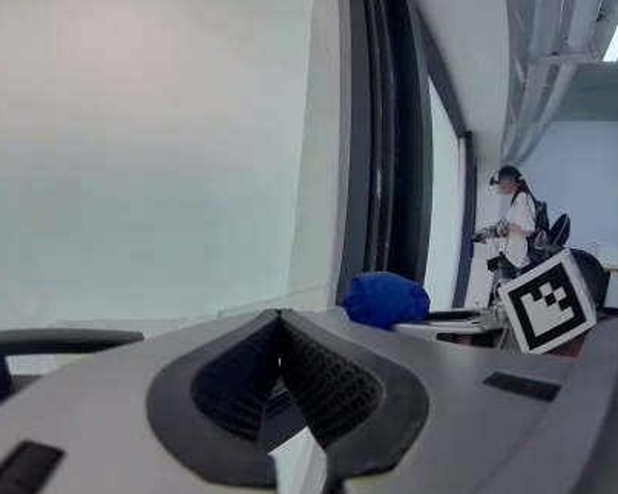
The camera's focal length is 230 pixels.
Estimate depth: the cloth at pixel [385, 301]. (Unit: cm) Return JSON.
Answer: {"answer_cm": 26.1}
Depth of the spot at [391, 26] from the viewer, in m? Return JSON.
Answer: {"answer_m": 0.274}
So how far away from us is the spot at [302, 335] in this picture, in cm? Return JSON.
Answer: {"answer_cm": 9.2}
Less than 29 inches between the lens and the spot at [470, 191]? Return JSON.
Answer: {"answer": false}
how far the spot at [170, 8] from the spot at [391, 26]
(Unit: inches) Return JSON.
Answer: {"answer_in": 13.8}
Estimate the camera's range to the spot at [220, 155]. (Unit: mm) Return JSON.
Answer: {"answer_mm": 195}
